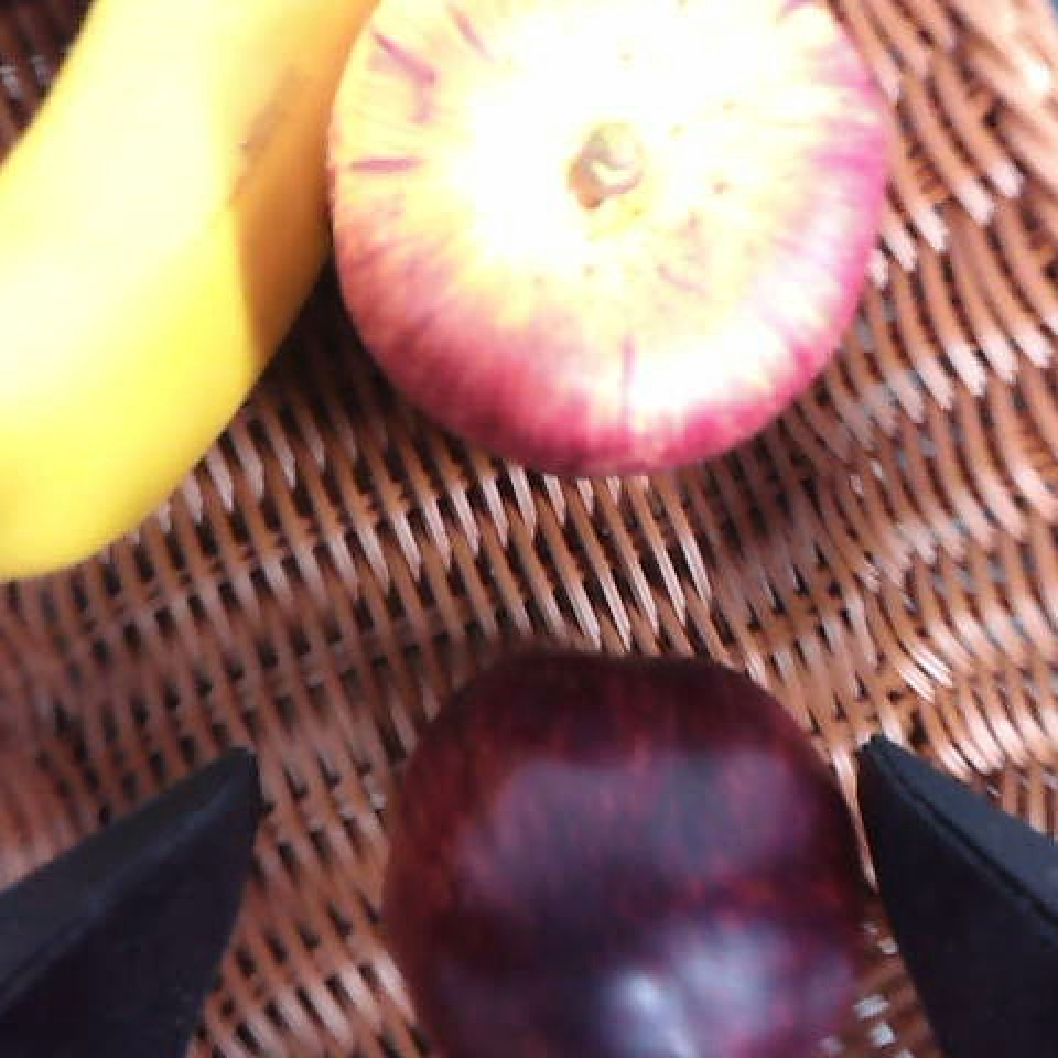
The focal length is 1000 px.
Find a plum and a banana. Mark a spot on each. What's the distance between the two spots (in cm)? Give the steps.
Plum: at (616, 858), depth ≈ 10.7 cm
Banana: at (82, 311), depth ≈ 10.8 cm
Offset in the image plane ≈ 8.2 cm
Depth offset = 10.8 − 10.7 = 0.1 cm
Distance = √(offset in the image plane² + depth offset²) = √(8.2² + 0.1²) = 8.2 cm
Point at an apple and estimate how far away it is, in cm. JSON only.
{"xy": [602, 221], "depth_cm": 11.3}
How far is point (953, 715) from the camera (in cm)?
17.1
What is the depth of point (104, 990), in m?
0.09
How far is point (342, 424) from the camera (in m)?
0.17
